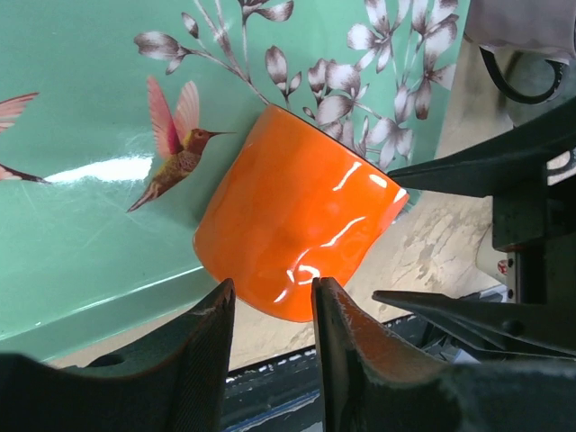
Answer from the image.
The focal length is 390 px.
- Which side of the mug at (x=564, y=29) is the midpoint between the mug and the orange cup, right or left?
A) right
B) left
- B
- Measuring the gap starting at the mug and ending at the gripper, which direction would the ruler point, from the camera's view, left or right?
A) left
B) right
- A
- Reading the picture downward from its upper edge, which comes last, the orange cup or the mug?
A) the orange cup
B) the mug
- A
